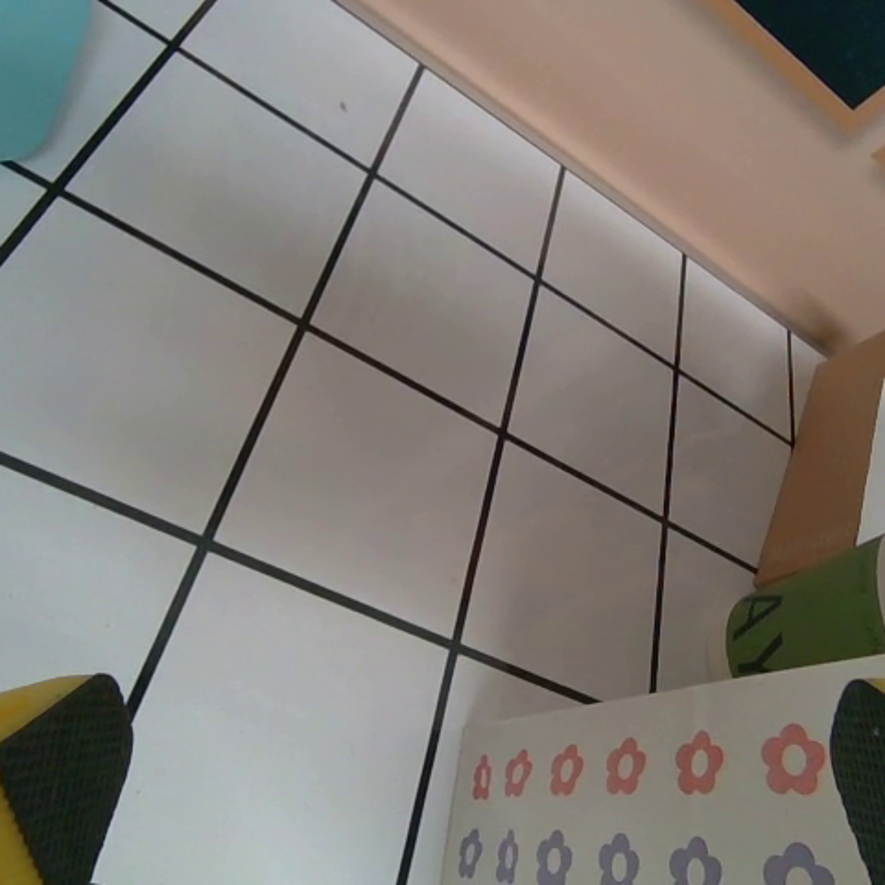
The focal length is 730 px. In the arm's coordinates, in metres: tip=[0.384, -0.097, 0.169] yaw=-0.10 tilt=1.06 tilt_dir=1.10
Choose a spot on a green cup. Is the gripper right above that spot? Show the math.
Green cup: at (819, 616)
Spot straight below the gripper: (182, 778)
Offset right in the image: about 0.221 m
Offset up in the image: about 0.064 m
Image right, in the arm's axes = (cos(yaw), sin(yaw)) = (cos(-0.10), sin(-0.10)) = (0.995, -0.100)
Image up, in the arm's axes = (-sin(yaw), cos(yaw)) = (0.100, 0.995)
Move = offset right * image right + offset up * image up = 0.221 * (0.995, -0.100) + 0.064 * (0.100, 0.995) = (0.226, 0.042) m
Target = tip + move = (0.384, -0.097) + (0.226, 0.042) = (0.610, -0.055) m
Length of the move = sqrt(0.226^2 + 0.042^2) = 0.230 m
Lined up (within 0.02 m)? 0.230 >= 0.02, so no
